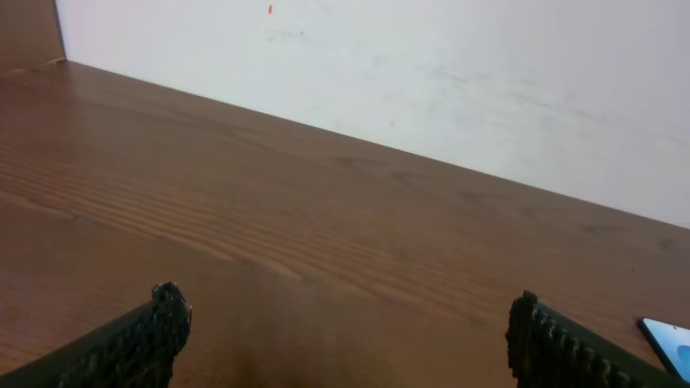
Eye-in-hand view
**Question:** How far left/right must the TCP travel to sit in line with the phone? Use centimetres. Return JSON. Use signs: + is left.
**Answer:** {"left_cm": -33.2}

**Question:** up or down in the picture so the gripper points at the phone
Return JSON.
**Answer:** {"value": "down"}

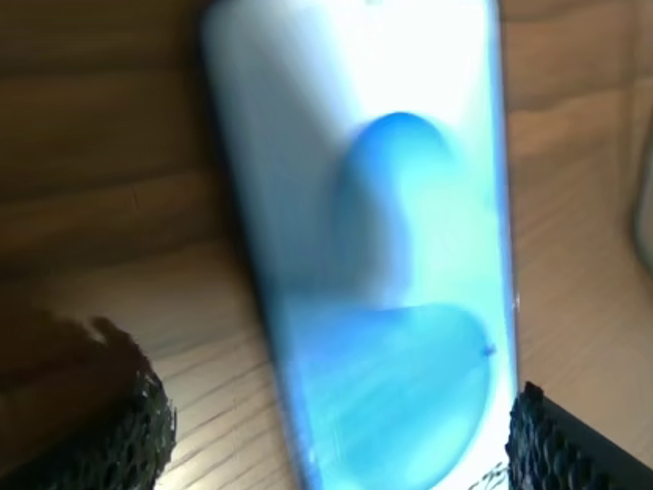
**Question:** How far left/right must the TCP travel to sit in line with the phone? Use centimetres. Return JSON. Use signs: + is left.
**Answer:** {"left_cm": -0.4}

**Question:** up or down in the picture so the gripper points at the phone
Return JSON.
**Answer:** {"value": "up"}

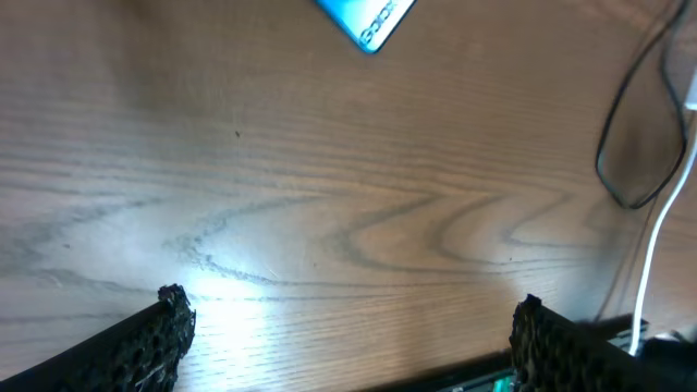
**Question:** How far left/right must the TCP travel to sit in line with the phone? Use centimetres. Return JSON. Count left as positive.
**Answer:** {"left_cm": -1.2}

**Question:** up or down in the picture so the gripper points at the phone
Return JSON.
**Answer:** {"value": "up"}

